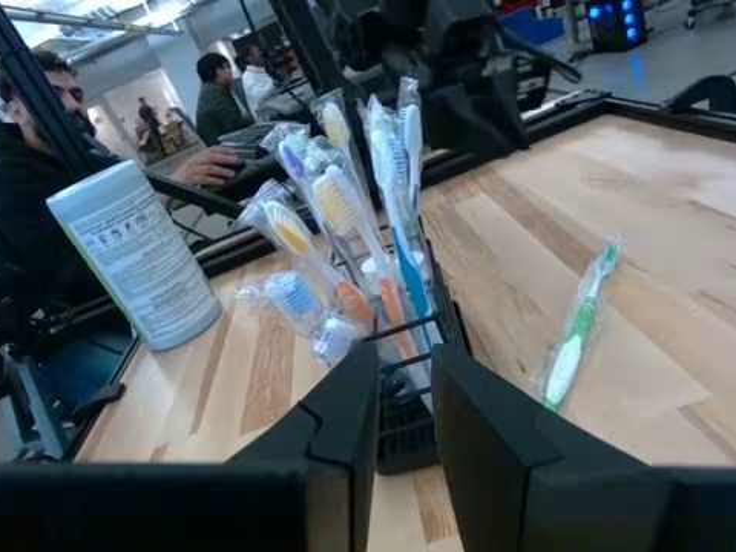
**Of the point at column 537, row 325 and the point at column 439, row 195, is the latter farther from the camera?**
yes

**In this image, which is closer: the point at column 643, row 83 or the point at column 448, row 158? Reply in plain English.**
The point at column 448, row 158 is closer to the camera.

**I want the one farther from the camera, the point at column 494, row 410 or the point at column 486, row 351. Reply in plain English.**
The point at column 486, row 351 sits farther back.

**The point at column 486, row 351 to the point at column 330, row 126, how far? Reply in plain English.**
Roughly 203 mm in a straight line.

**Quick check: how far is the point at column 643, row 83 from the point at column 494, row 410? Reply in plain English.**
Straight line: 4172 mm.

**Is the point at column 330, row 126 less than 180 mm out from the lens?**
no

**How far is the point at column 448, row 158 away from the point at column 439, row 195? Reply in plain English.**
I'd say 107 mm.

